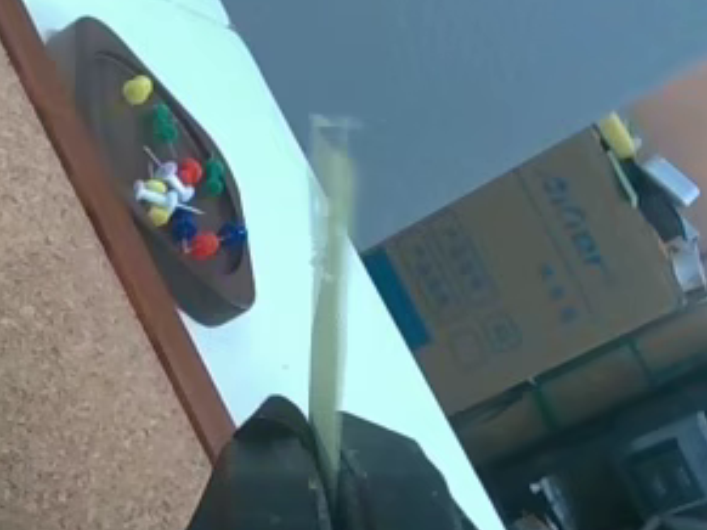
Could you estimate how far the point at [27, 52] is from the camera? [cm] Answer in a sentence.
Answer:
The distance between the lens and the point at [27, 52] is 24.4 cm.
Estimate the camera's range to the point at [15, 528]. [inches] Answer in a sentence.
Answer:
From the viewpoint of this photo, the point at [15, 528] is 6.0 in away.
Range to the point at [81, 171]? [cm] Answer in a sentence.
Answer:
The estimated depth of the point at [81, 171] from the camera is 23.8 cm.
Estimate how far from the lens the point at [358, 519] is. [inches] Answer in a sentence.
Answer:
The range from the camera to the point at [358, 519] is 2.9 in.
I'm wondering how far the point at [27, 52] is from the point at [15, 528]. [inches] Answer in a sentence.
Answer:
As the crow flies, the point at [15, 528] to the point at [27, 52] is 5.4 in.
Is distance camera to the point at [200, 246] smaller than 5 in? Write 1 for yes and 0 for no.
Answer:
0
